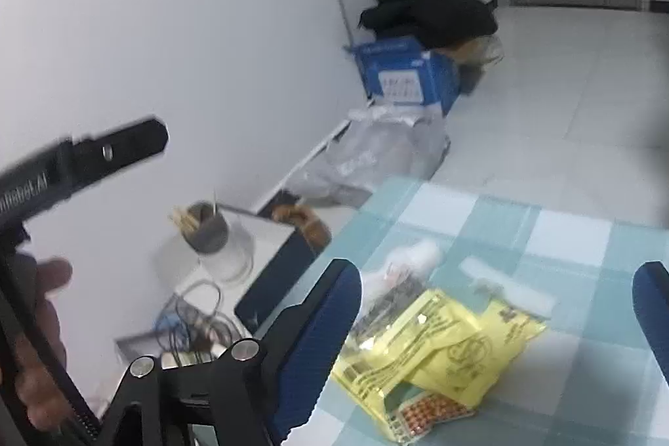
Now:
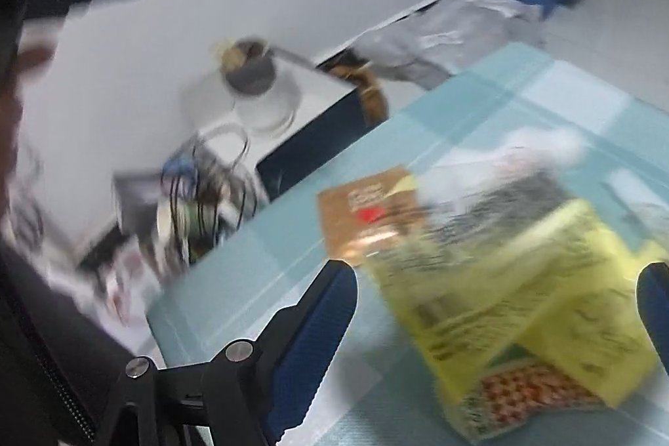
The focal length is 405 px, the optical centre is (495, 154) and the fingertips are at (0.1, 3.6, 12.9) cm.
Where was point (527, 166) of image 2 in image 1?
[399, 276]
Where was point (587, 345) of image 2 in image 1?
[456, 377]
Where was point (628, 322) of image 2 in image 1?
[482, 356]
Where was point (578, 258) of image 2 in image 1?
[437, 325]
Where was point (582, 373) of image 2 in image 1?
[453, 393]
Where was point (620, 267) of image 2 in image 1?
[471, 324]
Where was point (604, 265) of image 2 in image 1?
[457, 325]
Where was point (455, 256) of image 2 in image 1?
[362, 341]
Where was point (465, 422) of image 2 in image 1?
[394, 436]
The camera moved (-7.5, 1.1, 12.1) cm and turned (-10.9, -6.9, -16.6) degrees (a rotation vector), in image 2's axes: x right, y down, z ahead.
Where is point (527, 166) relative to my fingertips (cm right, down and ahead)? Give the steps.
Same point in image 1: (399, 276)
Lens distortion: too large to triangulate
Estimated depth: about 23.3 cm
Right of the camera = (x - centre x) * depth / focal length = (527 - 495) * 23.3 / 405 = 1.8 cm
Down from the camera = (y - centre y) * depth / focal length = (166 - 154) * 23.3 / 405 = 0.7 cm
From the fingertips = (right, down, depth) - fingertips = (1.8, 0.7, 23.3) - (0.1, 3.6, 12.9) = (1.7, -2.9, 10.4) cm
Between the fingers? no
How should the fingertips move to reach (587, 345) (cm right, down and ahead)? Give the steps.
Same point in image 1: (456, 377)
Lens distortion: too large to triangulate
Estimated depth: about 16.7 cm
Right of the camera: about 4.2 cm
Down from the camera: about 8.8 cm
From the fingertips = (right, down, depth) - fingertips = (4.2, 8.8, 16.7) - (0.1, 3.6, 12.9) = (4.1, 5.2, 3.8) cm
Between the fingers? no
